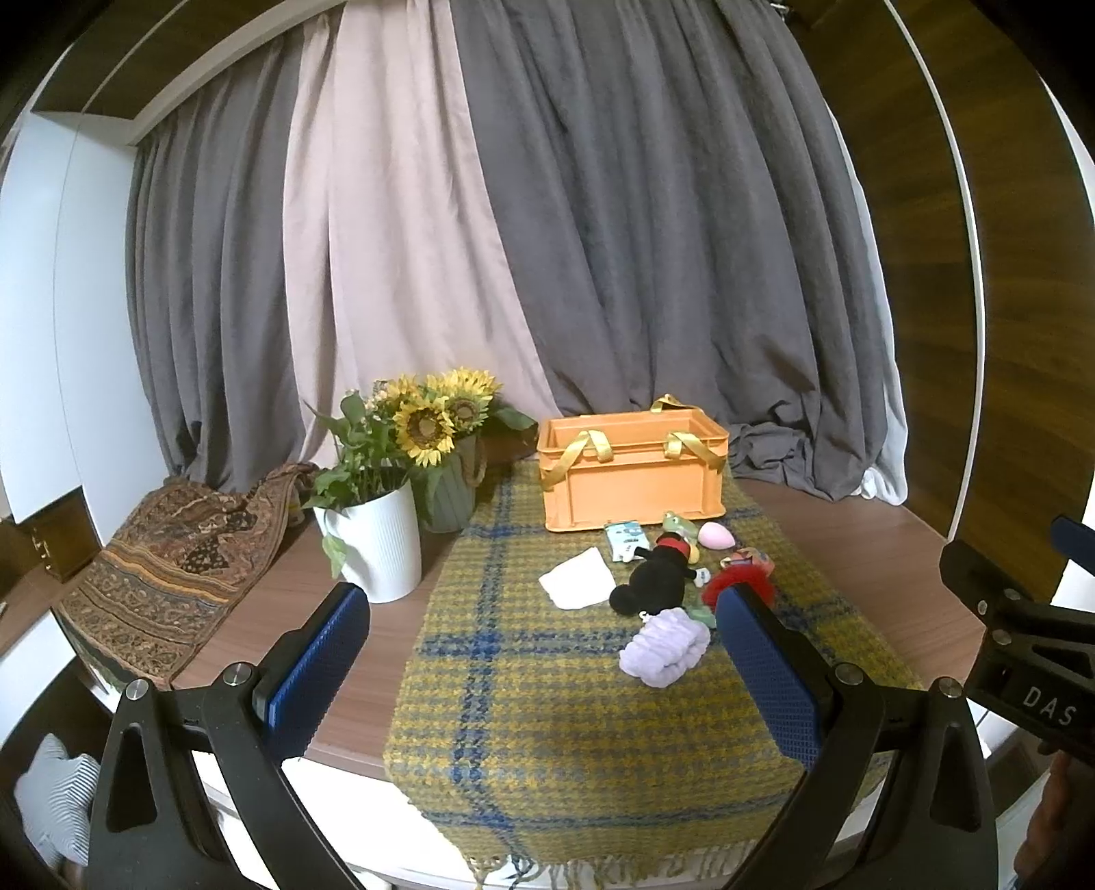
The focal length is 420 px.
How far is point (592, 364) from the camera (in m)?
0.749
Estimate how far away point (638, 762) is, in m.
0.272
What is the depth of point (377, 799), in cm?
29.4
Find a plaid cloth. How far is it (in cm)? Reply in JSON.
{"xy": [538, 755], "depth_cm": 29.1}
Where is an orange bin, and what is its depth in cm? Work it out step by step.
Position in the image: (636, 465)
Edge pixels: (541, 474), (726, 457)
Size in the image = √((726 − 541)² + (474 − 457)²) = 186 px
Real size ≈ 28.1 cm
Distance from the camera = focal length × real size / size in the image = 420 × 28.1 / 186 = 63.5 cm
